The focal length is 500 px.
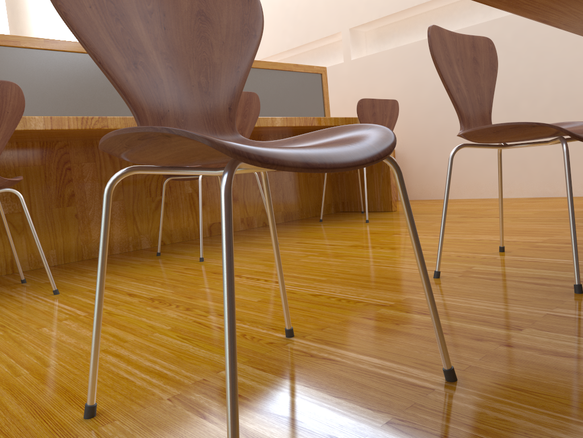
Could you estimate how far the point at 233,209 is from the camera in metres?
2.96

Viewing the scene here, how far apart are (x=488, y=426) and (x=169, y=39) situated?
73 cm

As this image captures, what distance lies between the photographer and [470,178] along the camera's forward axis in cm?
367

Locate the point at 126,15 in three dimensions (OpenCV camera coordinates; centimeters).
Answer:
(-25, -31, 77)

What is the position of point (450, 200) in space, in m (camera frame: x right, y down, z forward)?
(1.17, -0.14, 3.71)

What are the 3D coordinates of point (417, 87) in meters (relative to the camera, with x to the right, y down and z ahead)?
(0.97, -1.01, 3.89)

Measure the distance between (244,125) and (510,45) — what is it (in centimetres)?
215

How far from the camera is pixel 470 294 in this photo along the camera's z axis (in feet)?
3.97

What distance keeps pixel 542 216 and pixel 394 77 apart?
1987mm

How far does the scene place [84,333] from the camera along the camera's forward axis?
3.87ft

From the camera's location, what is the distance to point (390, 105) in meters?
2.95

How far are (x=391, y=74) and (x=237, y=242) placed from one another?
2.26 meters

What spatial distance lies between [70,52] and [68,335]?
5.47 feet

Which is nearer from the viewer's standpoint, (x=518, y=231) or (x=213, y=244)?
(x=518, y=231)

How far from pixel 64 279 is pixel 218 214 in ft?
3.63

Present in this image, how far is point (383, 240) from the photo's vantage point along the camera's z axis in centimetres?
215

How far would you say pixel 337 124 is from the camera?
2906 millimetres

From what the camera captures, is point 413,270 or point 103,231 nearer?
point 103,231

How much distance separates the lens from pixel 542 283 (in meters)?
1.25

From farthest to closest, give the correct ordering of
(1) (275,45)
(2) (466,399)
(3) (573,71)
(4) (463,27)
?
1. (1) (275,45)
2. (4) (463,27)
3. (3) (573,71)
4. (2) (466,399)

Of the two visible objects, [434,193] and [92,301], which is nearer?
[92,301]

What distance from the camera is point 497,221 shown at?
2398 mm

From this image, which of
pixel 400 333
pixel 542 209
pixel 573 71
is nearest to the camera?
pixel 400 333
